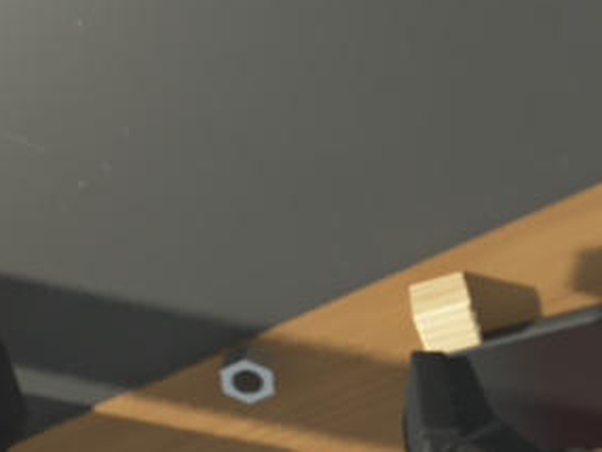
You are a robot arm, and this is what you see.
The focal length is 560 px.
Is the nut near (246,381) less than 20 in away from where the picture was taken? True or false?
true

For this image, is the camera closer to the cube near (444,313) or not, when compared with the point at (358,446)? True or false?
true

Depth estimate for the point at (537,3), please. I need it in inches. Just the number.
6.0

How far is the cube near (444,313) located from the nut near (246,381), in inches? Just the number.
3.4

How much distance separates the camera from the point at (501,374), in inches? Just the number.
8.1

